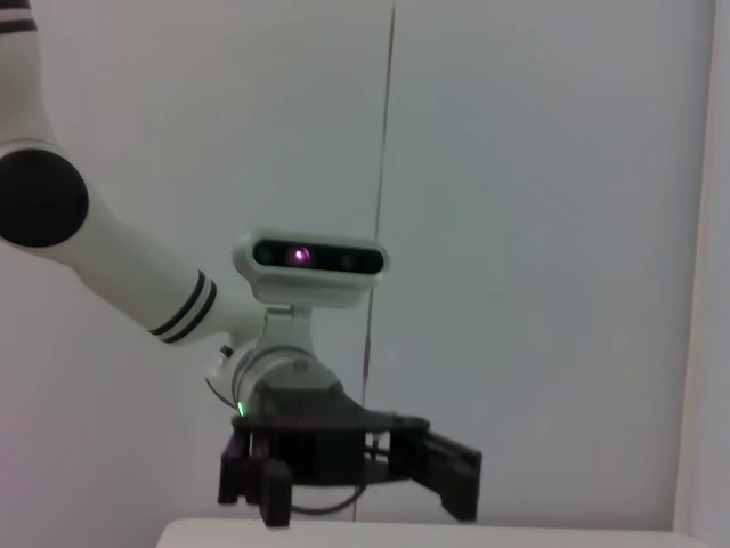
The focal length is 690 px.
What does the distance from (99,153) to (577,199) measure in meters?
0.527

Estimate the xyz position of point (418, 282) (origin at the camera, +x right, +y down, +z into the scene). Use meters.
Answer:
(0.051, 0.007, 0.773)

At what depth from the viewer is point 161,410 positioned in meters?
0.732

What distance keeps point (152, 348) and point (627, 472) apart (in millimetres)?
556

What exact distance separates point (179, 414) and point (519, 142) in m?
0.481

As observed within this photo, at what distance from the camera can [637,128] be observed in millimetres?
812

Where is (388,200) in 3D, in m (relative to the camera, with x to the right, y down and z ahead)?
(0.018, -0.084, 0.767)

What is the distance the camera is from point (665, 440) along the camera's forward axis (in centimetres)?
81.8

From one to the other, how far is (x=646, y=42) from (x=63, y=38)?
0.640 m

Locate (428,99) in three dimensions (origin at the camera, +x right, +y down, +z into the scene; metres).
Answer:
(0.062, -0.197, 0.772)

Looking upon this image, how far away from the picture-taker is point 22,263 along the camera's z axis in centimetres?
71.0

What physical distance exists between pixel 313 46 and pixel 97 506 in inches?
21.05

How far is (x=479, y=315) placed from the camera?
784mm

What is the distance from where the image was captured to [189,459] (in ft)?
2.417

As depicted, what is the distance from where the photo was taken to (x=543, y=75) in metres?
0.792

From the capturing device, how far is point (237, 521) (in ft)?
2.390

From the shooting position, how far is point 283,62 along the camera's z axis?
0.745 meters

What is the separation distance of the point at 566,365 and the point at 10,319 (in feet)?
1.975
